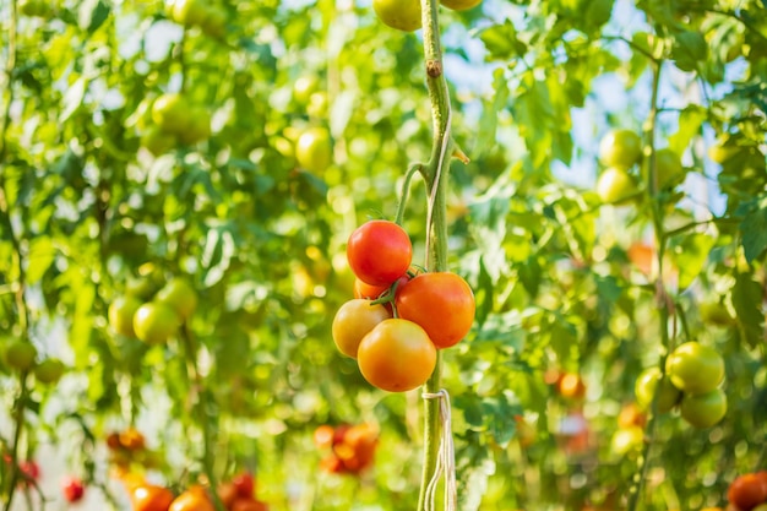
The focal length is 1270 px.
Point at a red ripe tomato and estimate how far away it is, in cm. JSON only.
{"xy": [396, 355], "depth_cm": 100.0}
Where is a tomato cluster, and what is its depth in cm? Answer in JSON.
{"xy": [404, 310], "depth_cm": 103.3}
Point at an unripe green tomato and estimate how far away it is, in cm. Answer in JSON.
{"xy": [695, 368], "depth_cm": 140.1}
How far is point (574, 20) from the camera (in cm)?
138.1
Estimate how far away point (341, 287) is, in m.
1.846
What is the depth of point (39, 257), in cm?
170.3
